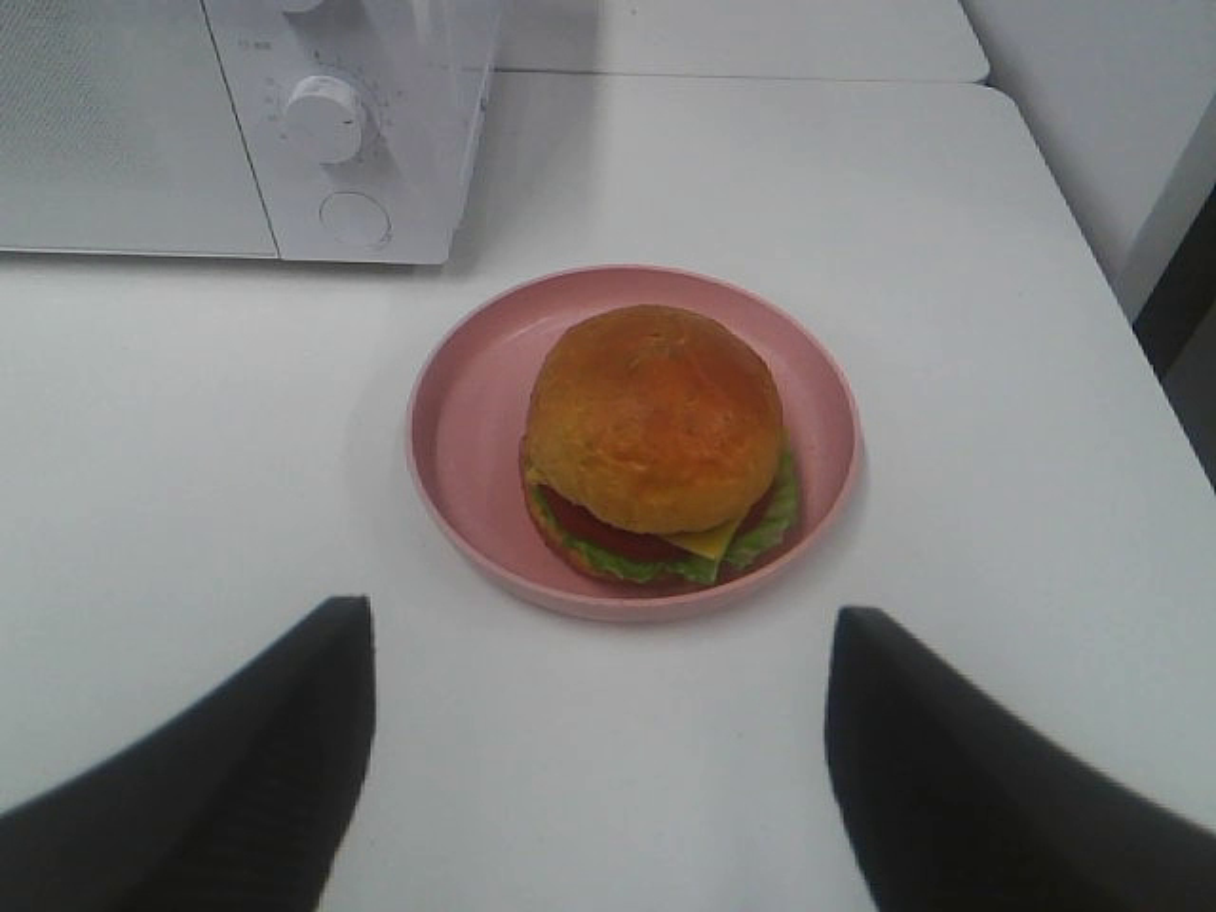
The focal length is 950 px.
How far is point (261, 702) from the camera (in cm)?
9.1
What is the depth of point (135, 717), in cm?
36.2
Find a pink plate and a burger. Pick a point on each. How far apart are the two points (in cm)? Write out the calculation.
Pink plate: at (475, 384), depth ≈ 46.5 cm
Burger: at (656, 460), depth ≈ 34.3 cm
Gap in the image plane ≈ 8.8 cm
Depth gap = 46.5 - 34.3 = 12.2 cm
Straight-line distance = √(gap in the image plane² + depth gap²) = √(8.8² + 12.2²) = 15.0 cm
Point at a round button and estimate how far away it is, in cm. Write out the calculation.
Location: (352, 217)
Edge pixels: (322, 219), (388, 219)
Span in pixels = 388 - 322 = 66 px
Physical span ≈ 3.5 cm
Depth = focal length · physical span / span in pixels = 950 · 3.5 / 66 = 50.4 cm
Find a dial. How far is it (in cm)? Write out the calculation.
Location: (327, 122)
Edge pixels: (304, 153), (350, 83)
Span in pixels = √((350 - 304)² + (153 - 83)²) = 84 px
Physical span ≈ 3.9 cm
Depth = focal length · physical span / span in pixels = 950 · 3.9 / 84 = 44.1 cm
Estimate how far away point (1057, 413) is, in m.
0.460
